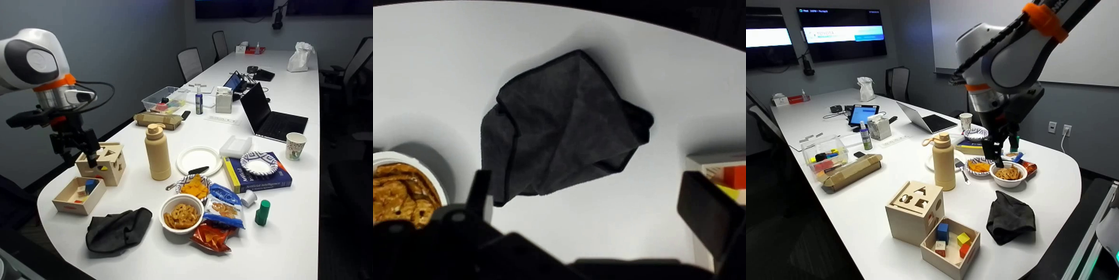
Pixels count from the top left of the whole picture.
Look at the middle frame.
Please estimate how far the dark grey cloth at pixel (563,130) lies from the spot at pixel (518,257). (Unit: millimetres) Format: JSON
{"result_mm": 327}

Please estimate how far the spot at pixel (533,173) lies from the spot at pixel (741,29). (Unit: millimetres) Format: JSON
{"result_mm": 947}

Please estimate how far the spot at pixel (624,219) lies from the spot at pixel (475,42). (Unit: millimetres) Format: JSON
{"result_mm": 294}

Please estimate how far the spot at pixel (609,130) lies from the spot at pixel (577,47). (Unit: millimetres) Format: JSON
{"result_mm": 114}

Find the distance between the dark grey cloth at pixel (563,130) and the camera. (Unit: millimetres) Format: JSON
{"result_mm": 411}

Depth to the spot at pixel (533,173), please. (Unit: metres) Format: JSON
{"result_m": 0.422}

